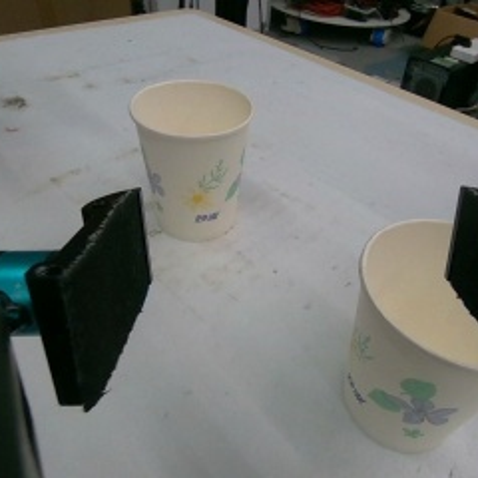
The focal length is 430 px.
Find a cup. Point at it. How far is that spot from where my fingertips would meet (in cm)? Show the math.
Where the fingertips would meet: at (299, 263), depth ≈ 11.2 cm
Cup: at (190, 114), depth ≈ 27.6 cm
Forward = object depth - fingertip depth = 27.6 - 11.2 = 16.4 cm
Right of the fingertips ≈ -5.6 cm
Down from the fingertips ≈ -8.6 cm
Straight-line distance = √(forward² + right² + down²) = √(16.4² + (-5.6)² + (-8.6)²) = 19.3 cm
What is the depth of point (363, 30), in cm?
294.1
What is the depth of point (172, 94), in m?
0.27
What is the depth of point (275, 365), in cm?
21.5
